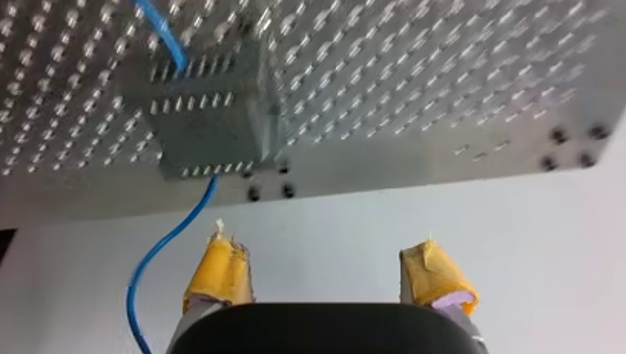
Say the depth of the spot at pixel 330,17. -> 27.3 centimetres
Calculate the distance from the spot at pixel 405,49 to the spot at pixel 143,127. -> 18.8 centimetres
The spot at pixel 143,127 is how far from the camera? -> 33.2 centimetres
